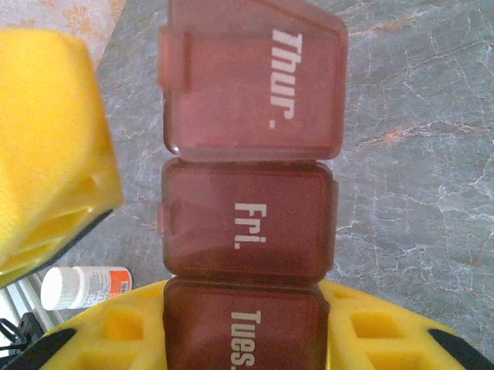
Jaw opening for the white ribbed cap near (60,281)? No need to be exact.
4 cm.

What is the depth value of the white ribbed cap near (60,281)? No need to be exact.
30 cm.

